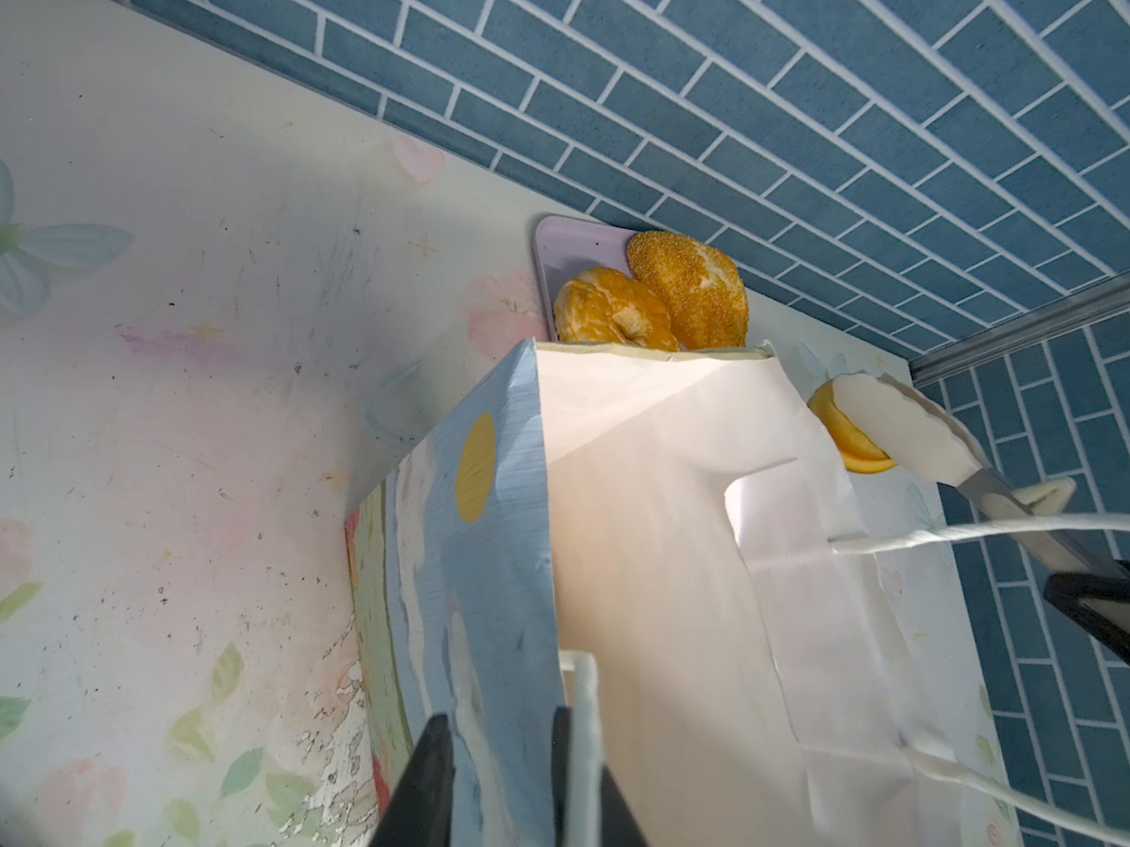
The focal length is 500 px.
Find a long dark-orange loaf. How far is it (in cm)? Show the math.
Pixel: (690, 273)
Endpoints: (666, 306), (731, 260)
Apparent size = √((731 - 666)² + (306 - 260)²) = 80 px
Real size ≈ 8.6 cm
Depth = focal length × real size / apparent size = 500 × 8.6 / 80 = 53.8 cm
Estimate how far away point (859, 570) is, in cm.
17.3
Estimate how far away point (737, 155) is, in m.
0.498
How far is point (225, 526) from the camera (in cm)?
31.8
